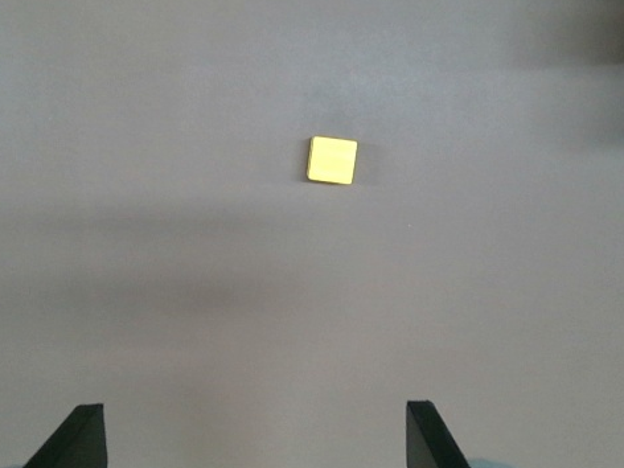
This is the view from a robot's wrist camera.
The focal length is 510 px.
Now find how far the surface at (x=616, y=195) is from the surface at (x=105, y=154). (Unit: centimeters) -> approximately 64.1 centimeters
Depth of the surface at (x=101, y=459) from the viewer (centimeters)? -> approximately 14.8 centimeters
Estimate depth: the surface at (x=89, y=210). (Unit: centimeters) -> approximately 63.3 centimeters
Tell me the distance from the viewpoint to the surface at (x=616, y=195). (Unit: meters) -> approximately 0.653 meters
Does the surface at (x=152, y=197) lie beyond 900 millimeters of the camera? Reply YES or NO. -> NO
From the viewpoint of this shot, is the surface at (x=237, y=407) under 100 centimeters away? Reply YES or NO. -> YES
